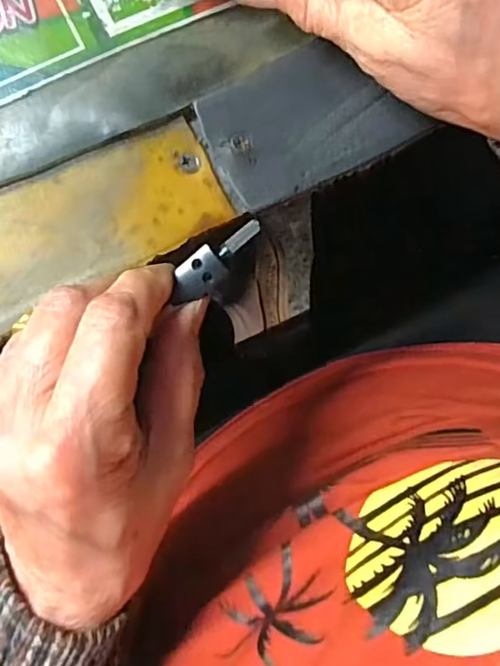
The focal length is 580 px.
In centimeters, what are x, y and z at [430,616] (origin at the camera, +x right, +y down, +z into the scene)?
(5.8, 8.9, 20.9)

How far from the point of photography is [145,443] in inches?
7.52

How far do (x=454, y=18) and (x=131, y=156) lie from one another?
121 mm

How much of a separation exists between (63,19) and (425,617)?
24.8cm

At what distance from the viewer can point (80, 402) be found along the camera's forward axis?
0.527 feet

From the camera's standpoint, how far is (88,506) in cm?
16.6

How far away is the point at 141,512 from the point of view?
0.19m

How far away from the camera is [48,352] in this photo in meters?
0.17

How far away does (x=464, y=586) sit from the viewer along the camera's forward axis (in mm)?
212

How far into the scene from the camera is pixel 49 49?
204mm

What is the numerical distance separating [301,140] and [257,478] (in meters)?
0.20

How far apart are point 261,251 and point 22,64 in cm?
60.5

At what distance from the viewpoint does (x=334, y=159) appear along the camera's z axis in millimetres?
220

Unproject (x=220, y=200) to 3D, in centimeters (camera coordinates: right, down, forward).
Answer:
(-1.3, -5.5, 22.3)

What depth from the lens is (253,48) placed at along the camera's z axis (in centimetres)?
21.8

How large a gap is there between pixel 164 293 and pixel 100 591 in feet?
0.31

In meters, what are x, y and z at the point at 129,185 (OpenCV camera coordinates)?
(-0.048, -0.060, 0.217)
